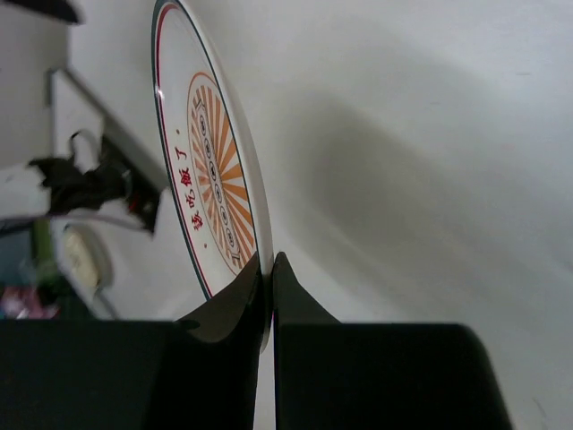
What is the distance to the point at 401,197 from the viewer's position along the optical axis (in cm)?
32.7

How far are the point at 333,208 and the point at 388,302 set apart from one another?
4.50 inches

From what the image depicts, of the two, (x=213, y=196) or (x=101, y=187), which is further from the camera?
(x=101, y=187)

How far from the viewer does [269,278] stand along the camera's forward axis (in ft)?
0.38

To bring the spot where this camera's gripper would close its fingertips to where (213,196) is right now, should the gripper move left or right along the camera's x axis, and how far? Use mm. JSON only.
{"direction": "left", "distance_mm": 35}

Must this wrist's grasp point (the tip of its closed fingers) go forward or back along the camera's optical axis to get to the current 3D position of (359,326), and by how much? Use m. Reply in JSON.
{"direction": "back", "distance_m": 0.115}

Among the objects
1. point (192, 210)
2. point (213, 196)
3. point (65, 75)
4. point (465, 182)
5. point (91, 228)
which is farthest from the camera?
point (91, 228)

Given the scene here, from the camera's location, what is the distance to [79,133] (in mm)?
715

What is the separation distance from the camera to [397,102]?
0.30m

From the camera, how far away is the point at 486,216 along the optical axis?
28.5cm

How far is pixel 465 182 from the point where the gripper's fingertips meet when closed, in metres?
0.21

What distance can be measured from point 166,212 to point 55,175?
16.8 centimetres

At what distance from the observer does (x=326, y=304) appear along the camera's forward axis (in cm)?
42.3

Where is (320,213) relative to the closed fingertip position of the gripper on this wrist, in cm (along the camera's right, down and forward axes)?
(4.4, -2.4, 24.2)

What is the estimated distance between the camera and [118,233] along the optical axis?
735mm

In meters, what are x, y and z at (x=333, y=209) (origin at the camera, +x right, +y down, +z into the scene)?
(0.050, -0.012, 0.378)

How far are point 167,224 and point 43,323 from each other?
585 mm

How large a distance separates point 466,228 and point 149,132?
480mm

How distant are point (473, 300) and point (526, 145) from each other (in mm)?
139

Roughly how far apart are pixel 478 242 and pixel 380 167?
0.349 ft

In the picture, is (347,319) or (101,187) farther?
(101,187)

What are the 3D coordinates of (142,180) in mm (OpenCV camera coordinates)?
(-248, -69, 603)

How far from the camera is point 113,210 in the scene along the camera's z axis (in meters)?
0.71

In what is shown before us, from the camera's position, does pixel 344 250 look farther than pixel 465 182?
Yes

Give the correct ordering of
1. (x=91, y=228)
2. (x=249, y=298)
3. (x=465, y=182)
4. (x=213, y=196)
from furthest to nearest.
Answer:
(x=91, y=228)
(x=465, y=182)
(x=213, y=196)
(x=249, y=298)

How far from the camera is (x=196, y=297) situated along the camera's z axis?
60.2 cm

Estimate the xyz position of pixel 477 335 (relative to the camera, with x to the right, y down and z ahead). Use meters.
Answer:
(0.173, 0.104, 0.314)
